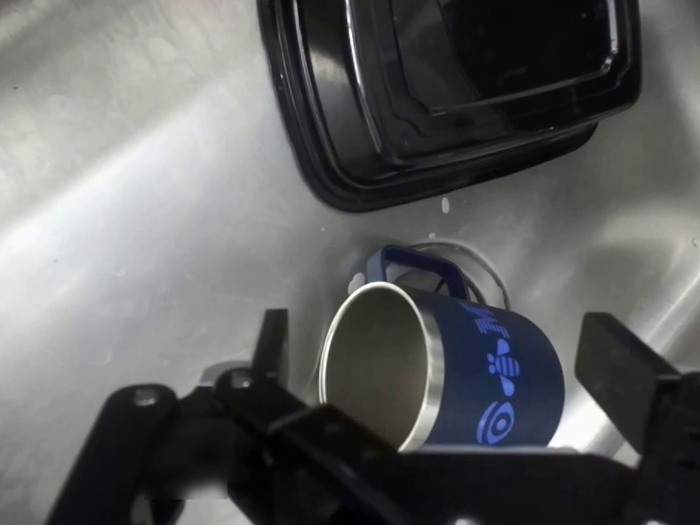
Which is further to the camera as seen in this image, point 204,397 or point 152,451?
point 204,397

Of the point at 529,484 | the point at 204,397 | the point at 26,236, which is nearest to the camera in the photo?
the point at 529,484

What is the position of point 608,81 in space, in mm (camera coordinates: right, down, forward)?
(143, -100, 300)

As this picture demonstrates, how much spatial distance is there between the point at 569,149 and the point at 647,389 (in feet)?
0.858

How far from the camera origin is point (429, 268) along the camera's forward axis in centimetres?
30.9

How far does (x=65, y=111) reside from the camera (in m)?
0.226

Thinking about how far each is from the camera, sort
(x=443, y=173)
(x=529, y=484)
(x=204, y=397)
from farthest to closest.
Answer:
(x=443, y=173), (x=204, y=397), (x=529, y=484)

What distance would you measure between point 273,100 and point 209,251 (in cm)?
8.1

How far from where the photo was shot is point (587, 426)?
37.5cm

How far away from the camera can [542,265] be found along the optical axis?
361 millimetres

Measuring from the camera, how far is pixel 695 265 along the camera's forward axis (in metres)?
0.406

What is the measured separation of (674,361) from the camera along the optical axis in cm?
37.5

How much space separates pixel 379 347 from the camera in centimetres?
28.8

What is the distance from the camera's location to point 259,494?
10.9cm

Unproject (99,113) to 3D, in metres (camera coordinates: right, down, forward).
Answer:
(-0.109, -0.065, 0.231)

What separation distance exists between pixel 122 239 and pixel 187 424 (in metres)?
0.156

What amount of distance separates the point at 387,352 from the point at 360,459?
0.203m

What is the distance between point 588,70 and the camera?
29.4 cm

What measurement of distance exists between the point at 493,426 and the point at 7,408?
0.216 m

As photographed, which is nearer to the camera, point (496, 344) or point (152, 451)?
point (152, 451)

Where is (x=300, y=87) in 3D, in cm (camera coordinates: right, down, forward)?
(-2.4, -8.5, 26.1)

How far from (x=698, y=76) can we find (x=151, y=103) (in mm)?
352

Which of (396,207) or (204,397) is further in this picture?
(396,207)
